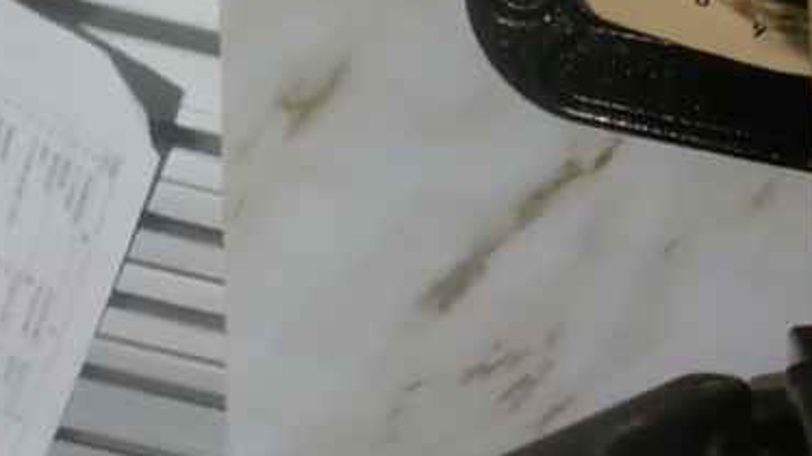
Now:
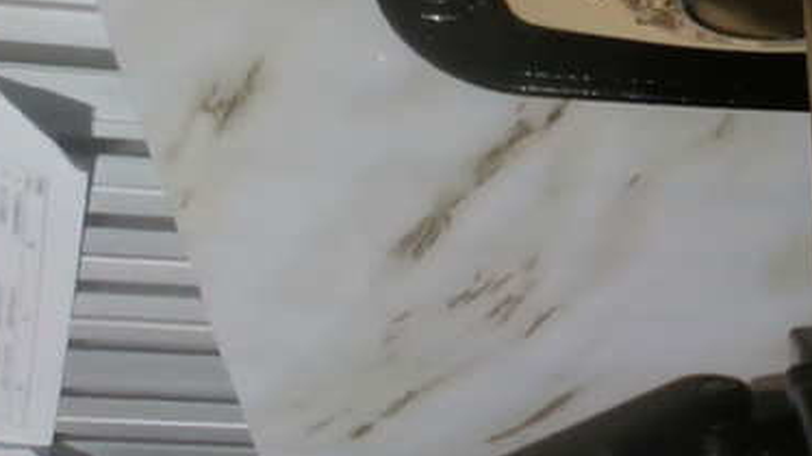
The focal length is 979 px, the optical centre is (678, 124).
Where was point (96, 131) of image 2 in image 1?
[180, 118]
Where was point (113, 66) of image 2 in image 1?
[216, 51]
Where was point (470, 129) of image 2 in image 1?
[522, 162]
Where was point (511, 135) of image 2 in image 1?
[559, 176]
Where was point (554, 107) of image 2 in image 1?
[606, 147]
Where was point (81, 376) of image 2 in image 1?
[82, 414]
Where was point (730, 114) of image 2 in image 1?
[773, 177]
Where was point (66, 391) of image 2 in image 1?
[62, 432]
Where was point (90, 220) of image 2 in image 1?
[145, 220]
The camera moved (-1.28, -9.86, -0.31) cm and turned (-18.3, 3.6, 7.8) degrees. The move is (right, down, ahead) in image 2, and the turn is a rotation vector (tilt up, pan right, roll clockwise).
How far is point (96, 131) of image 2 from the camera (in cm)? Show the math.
Match in image 1: (180, 118)
Lens distortion: small
Without the rotation = (180, 118) rotated by (18.3, -3.6, -7.8) degrees = (57, -131)
Disparity in y = -131 - 131 = -262 px
Pixels from centre = -131 - 124 = -255 px
Depth = (focal length * move down - pixels from centre * move ahead) / disparity = (979 * (-9.86) - (-255) * (-0.31)) / (-262) = (-9652.94 - 79.05) / (-262) = -9731.99 / (-262) = 37.1 cm
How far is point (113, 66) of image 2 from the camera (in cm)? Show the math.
Match in image 1: (216, 51)
Lens distortion: small
Without the rotation = (216, 51) rotated by (18.3, -3.6, -7.8) degrees = (73, -213)
Disparity in y = -213 - 66 = -279 px
Pixels from centre = -213 - 124 = -337 px
Depth = (focal length * move down - pixels from centre * move ahead) / disparity = (979 * (-9.86) - (-337) * (-0.31)) / (-279) = (-9652.94 - 104.47) / (-279) = -9757.41 / (-279) = 35.0 cm
